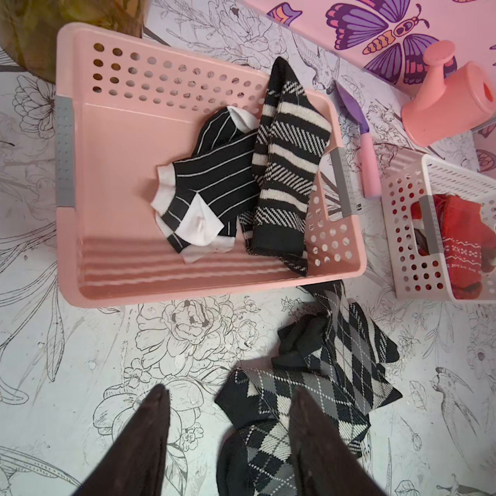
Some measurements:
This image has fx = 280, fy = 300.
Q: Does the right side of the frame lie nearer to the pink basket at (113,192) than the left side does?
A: No
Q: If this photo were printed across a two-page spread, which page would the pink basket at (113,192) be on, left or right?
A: Left
